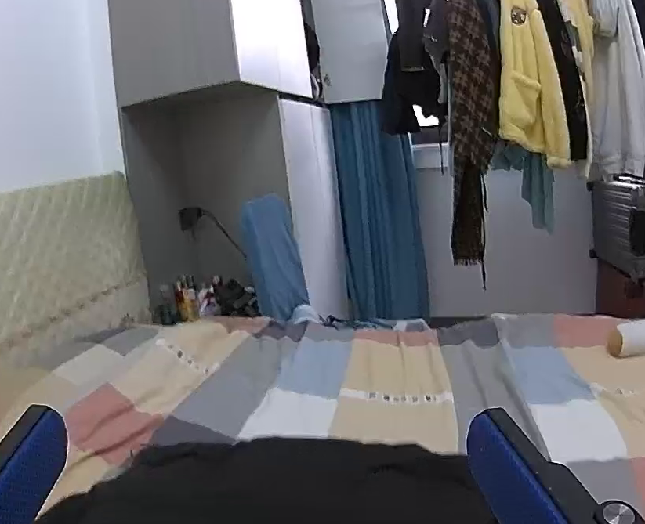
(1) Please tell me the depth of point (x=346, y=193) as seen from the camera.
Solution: 2.5 metres
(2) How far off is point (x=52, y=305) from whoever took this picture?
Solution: 1.1 metres
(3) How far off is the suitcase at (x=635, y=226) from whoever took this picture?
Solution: 1.7 metres
